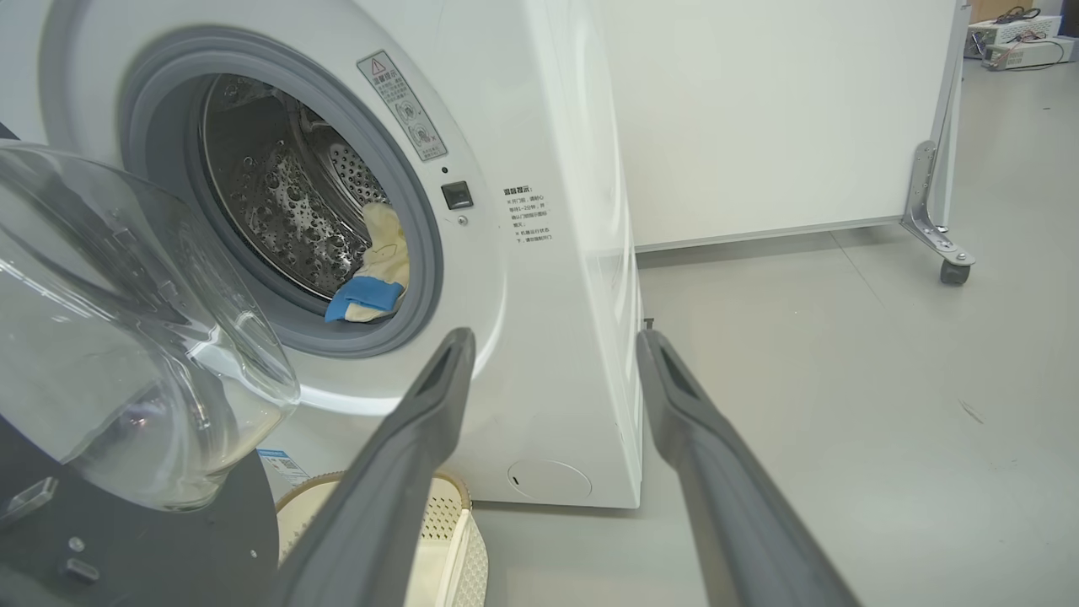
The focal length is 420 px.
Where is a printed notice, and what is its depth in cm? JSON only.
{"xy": [529, 220], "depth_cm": 30.1}
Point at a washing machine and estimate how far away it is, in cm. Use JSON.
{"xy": [158, 106], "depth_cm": 32.7}
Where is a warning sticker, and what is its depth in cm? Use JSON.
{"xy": [376, 66], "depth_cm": 27.3}
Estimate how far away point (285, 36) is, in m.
0.274
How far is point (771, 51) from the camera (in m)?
0.685
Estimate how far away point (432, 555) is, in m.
0.532
